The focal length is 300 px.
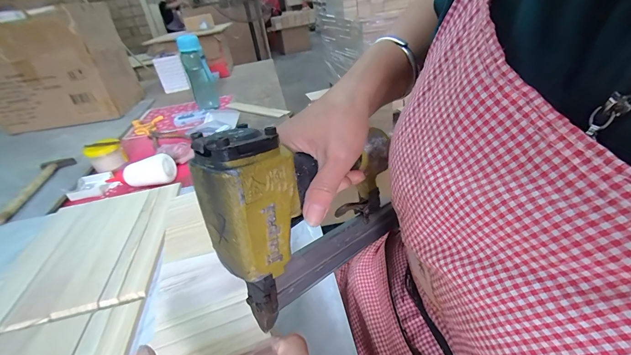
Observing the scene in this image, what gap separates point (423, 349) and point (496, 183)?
8.41 inches

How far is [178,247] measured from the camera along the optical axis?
364mm

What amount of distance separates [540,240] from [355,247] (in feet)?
0.690

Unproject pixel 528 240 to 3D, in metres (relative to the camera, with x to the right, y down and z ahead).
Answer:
(0.087, 0.026, 0.123)

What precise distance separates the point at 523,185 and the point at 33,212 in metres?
0.795

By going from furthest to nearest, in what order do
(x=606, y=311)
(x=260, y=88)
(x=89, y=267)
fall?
(x=260, y=88), (x=89, y=267), (x=606, y=311)

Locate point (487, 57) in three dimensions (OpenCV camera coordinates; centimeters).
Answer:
(7.8, -5.4, 13.6)

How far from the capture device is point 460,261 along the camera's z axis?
0.154 m

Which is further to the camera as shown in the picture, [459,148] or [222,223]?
[222,223]

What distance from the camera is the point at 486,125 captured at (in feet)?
0.461

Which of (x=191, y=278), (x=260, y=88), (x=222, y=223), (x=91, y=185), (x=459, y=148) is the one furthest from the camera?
(x=260, y=88)

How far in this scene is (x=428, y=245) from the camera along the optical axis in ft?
0.587

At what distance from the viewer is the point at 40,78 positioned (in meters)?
0.962

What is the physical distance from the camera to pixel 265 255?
0.210 meters

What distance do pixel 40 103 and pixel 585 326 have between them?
138.8cm

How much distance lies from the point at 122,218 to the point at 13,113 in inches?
34.17

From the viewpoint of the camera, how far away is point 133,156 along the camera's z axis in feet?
2.559

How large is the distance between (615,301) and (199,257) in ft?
1.123

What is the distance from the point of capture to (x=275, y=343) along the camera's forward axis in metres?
0.238

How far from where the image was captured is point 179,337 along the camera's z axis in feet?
0.873

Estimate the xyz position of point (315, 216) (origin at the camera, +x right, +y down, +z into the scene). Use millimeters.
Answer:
(0, 31, 238)

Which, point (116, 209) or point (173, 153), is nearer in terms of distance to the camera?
point (116, 209)

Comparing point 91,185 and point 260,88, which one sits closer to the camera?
point 91,185
